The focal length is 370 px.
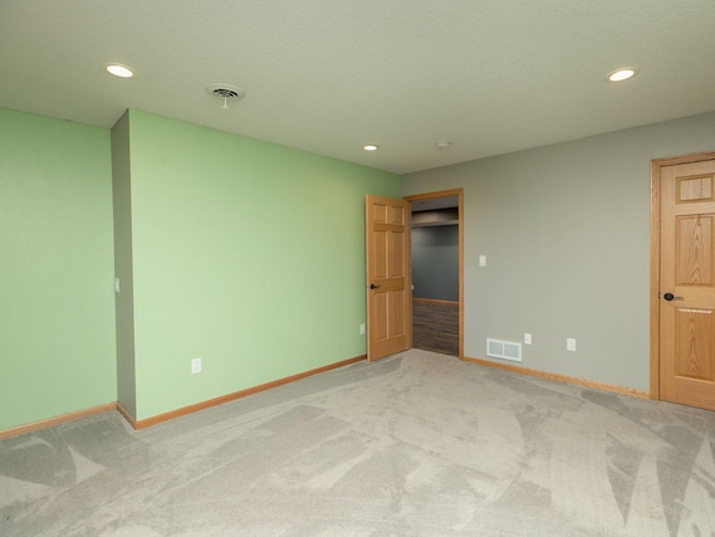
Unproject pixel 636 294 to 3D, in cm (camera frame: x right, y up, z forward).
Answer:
(253, -24, 328)

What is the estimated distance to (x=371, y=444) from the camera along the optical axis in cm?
253

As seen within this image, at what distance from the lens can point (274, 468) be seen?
2.28m

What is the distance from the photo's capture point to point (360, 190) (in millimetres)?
4614

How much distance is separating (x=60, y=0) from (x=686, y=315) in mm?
4632

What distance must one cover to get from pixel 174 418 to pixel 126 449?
0.49 metres

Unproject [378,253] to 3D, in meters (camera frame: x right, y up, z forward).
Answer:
(0.27, 0.19, 4.61)

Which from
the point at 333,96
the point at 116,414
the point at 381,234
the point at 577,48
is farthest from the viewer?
the point at 381,234

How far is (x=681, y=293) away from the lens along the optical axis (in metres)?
3.10

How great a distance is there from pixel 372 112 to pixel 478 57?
0.99 m

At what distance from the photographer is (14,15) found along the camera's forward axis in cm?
174

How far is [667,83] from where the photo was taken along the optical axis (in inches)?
94.1

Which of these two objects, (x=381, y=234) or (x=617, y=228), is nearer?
(x=617, y=228)

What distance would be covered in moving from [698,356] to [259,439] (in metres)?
3.62

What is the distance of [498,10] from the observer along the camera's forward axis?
5.52 ft

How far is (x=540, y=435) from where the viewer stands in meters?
2.60

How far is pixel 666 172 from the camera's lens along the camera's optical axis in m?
3.13

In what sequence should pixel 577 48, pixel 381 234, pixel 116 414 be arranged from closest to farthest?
1. pixel 577 48
2. pixel 116 414
3. pixel 381 234

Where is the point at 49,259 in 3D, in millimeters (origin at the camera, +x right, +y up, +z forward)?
(-2399, 68, 2937)

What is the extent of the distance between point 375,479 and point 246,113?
273 centimetres

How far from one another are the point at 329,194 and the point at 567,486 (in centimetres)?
339

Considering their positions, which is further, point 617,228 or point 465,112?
point 617,228
